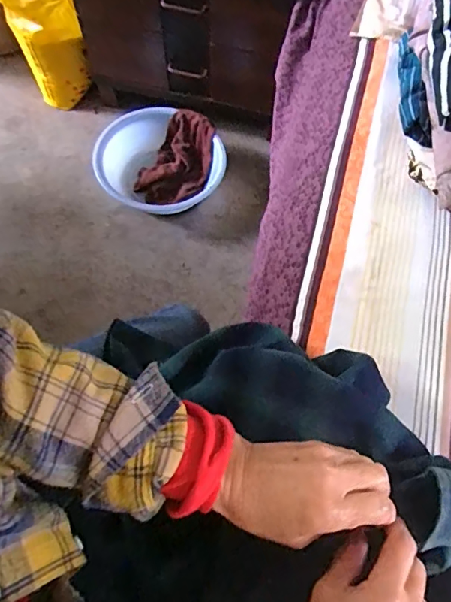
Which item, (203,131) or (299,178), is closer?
(299,178)

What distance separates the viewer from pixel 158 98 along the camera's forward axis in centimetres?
139.1

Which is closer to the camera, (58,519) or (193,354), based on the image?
(58,519)

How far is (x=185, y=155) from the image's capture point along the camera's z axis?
1343mm

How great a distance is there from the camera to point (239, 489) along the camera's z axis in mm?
339

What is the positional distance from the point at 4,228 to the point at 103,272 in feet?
1.072

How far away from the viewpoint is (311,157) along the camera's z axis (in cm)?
70.2

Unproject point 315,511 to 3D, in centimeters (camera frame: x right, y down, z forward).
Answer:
(6.1, 13.5, 31.4)

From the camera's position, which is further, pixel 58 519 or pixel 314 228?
pixel 314 228

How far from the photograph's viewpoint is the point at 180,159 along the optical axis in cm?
134.8

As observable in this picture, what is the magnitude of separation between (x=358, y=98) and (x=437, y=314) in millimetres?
372

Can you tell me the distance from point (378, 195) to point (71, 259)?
0.915 metres

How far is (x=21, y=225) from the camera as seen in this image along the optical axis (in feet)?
4.435

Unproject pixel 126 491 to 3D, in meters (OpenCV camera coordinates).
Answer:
(-0.065, 0.127, 0.341)

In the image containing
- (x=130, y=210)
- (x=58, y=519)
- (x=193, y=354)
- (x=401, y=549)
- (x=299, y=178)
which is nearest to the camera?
(x=401, y=549)

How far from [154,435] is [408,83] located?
56.2 centimetres

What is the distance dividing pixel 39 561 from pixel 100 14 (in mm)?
1272

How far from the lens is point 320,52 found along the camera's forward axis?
81.9cm

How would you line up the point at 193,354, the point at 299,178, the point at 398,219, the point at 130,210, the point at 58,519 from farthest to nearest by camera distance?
the point at 130,210
the point at 299,178
the point at 398,219
the point at 193,354
the point at 58,519

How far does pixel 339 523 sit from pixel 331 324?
28.4cm

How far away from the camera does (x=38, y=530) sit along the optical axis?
384 mm

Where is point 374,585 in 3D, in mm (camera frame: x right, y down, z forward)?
(98, 180, 308)

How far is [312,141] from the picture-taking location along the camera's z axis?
0.716 metres
